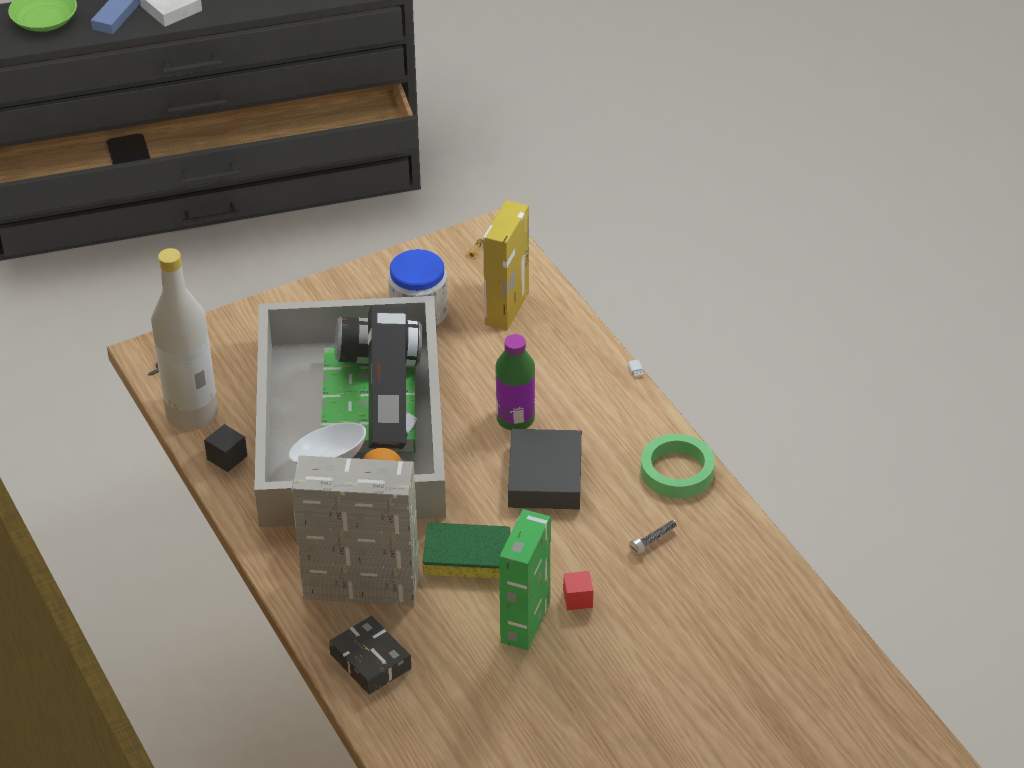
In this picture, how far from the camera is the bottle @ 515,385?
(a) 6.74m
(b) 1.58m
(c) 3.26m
c
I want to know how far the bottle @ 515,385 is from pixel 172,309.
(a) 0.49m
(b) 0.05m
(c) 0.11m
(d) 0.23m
a
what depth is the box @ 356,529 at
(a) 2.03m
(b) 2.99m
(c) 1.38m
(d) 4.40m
b
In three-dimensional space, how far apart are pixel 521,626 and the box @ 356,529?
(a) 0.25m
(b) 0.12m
a
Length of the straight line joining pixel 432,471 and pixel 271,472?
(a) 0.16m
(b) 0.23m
b
